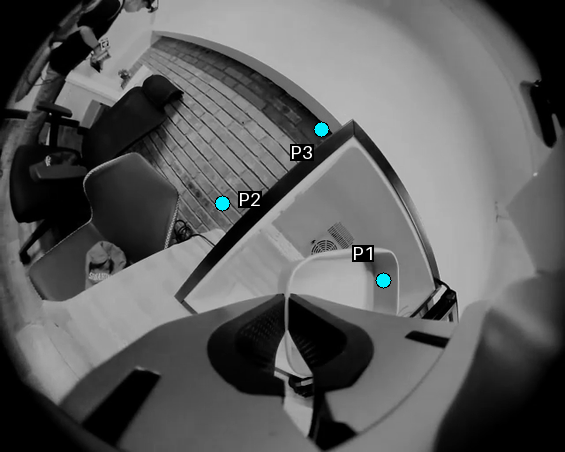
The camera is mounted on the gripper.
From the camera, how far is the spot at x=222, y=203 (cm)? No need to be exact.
63 centimetres.
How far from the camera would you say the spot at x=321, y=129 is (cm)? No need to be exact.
55 centimetres.
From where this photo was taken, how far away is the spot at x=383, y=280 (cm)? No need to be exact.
15 centimetres.
